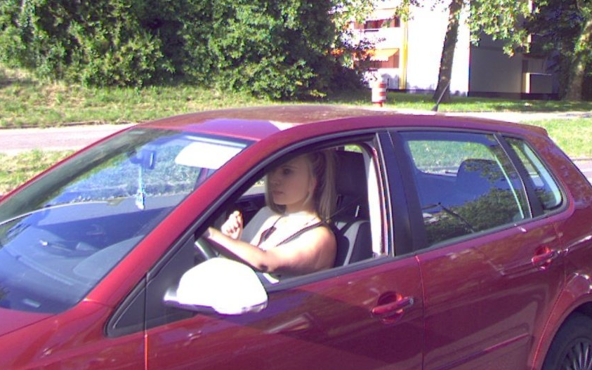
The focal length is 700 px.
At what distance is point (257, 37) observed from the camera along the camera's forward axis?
843 inches

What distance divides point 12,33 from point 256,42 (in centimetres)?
717

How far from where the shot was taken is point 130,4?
2088 cm

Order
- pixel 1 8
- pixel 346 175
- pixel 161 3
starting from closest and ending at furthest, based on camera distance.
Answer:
1. pixel 346 175
2. pixel 1 8
3. pixel 161 3

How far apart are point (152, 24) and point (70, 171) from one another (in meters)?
23.1

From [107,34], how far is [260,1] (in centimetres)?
495

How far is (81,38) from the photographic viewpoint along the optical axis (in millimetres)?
19011

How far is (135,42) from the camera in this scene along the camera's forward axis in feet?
67.0

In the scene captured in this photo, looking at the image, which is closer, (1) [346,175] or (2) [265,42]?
(1) [346,175]

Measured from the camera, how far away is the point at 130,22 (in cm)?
2086

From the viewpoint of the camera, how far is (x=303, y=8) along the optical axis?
879 inches

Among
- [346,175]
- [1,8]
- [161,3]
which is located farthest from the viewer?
[161,3]

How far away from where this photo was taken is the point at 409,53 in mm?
47449

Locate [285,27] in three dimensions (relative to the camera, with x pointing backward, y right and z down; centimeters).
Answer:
(-2253, -35, -497)

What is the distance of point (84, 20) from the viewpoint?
19.9 m

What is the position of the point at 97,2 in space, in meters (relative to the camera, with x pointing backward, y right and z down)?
(-20.26, -5.84, -5.17)

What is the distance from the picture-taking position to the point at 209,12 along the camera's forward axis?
72.3ft

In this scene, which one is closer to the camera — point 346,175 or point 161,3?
point 346,175

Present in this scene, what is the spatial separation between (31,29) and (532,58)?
4079 centimetres

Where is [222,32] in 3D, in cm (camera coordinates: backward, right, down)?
(-2159, -230, -460)

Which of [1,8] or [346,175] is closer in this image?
[346,175]

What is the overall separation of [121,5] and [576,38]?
29.0m

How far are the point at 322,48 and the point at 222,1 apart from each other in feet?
12.5
